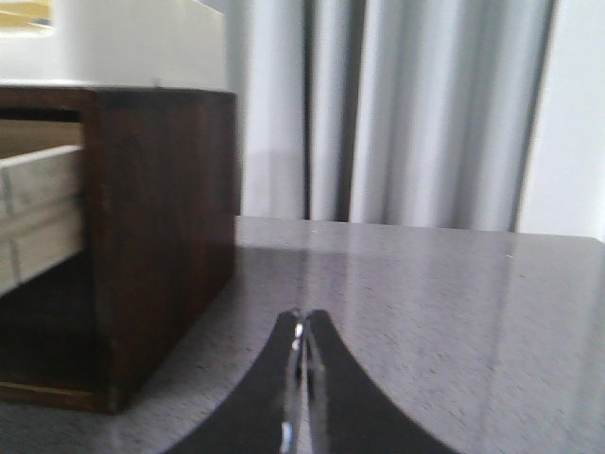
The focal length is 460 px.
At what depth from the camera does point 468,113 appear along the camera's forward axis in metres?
0.735

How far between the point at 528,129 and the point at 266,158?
16.14 inches

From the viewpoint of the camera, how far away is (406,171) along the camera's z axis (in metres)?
0.760

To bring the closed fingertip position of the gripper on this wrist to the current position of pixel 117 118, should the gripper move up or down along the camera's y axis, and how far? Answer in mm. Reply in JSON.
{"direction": "up", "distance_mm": 89}

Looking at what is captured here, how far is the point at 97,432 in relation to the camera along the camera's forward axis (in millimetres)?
290

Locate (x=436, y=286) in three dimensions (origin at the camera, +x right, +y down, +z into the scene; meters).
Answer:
(0.148, 0.079, 0.529)

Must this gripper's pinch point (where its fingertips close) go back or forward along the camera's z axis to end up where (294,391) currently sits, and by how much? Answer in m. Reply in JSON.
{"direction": "back", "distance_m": 0.038}

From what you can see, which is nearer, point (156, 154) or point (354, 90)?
point (156, 154)

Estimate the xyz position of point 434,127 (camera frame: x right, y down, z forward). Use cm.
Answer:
(19.8, -13.9, 71.7)

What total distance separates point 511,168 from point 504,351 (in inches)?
15.76

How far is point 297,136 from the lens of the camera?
0.759 metres

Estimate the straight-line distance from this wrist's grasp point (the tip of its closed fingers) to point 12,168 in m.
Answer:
0.181

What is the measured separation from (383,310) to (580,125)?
17.76 inches

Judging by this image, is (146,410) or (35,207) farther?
(146,410)

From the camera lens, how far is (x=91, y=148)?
0.260 meters

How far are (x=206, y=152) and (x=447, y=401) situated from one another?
11.00 inches

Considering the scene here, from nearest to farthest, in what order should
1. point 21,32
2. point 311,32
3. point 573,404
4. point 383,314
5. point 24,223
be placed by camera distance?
point 24,223 < point 21,32 < point 573,404 < point 383,314 < point 311,32

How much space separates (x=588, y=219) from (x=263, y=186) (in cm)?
51.1

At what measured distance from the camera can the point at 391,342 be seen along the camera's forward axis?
0.406 m

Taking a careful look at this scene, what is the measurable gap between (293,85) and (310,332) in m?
0.680

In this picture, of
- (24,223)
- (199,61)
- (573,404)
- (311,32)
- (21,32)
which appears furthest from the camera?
(311,32)

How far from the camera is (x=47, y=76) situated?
0.856ft

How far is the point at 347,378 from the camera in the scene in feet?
0.265

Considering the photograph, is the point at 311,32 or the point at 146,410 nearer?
the point at 146,410

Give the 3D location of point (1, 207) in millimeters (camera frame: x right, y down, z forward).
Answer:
(-140, -4, 214)

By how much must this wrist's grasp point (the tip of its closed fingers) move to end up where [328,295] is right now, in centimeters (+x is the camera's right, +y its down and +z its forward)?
(2.3, 5.2, 38.0)

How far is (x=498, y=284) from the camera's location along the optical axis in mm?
540
